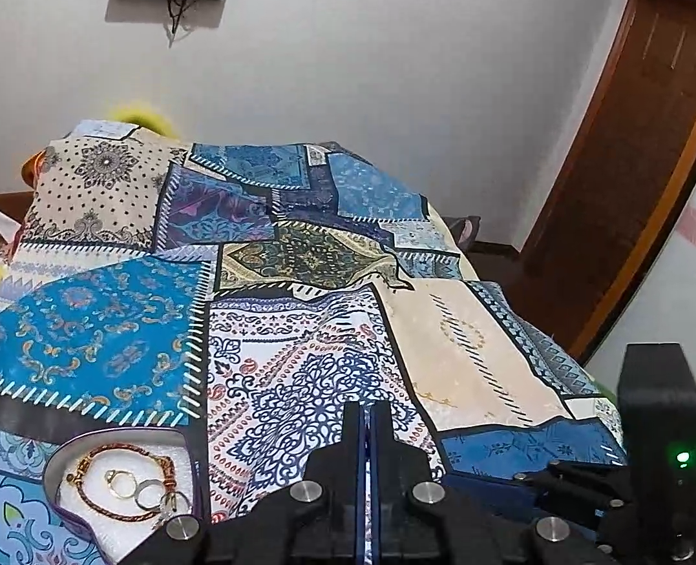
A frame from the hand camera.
1. Is it the case that the spot at (508, 357) is closer to the camera than the spot at (552, 258)?
yep
2. i need the depth for the spot at (362, 381)
(Unit: centimeters) No need to be exact. Say it as you would aloud.
twenty-eight centimetres
3. How much more distant from the viewpoint is the spot at (497, 73) than the spot at (438, 313) (centimeters)? No need to be exact. Say it as you would aloud.
one hundred fourteen centimetres
4. Estimate the camera's range to the spot at (517, 71). (Unit: centimeters) No need to be exact. Say it as you would aloud.
one hundred sixty centimetres
5. Work out how far the spot at (391, 369) is from the camera's viewpoint. (Unit: centimeters) No need to be exact. Say it as you would aloud.
thirty-one centimetres
